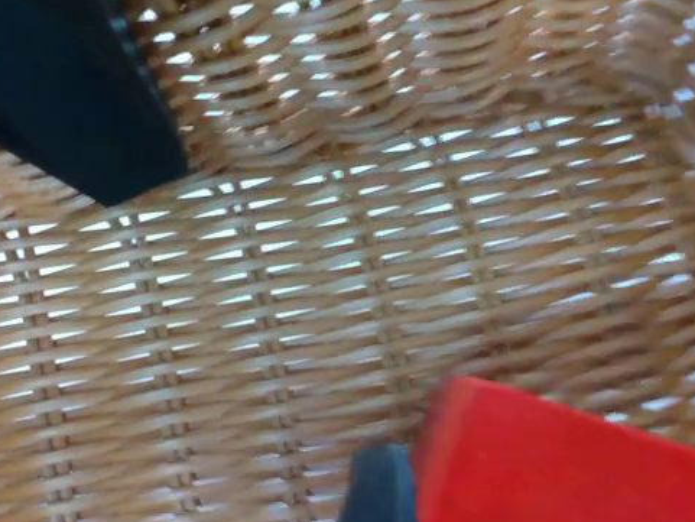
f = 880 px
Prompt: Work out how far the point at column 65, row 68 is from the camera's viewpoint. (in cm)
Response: About 15 centimeters.

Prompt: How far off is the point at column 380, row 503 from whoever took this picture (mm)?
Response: The depth is 97 millimeters.

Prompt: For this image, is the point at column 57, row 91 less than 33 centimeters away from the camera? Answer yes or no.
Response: yes

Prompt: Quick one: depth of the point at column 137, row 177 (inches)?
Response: It's roughly 7 inches from the lens.

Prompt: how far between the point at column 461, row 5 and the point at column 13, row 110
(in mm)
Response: Looks like 96 millimeters.

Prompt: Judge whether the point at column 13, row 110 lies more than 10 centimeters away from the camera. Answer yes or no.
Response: yes

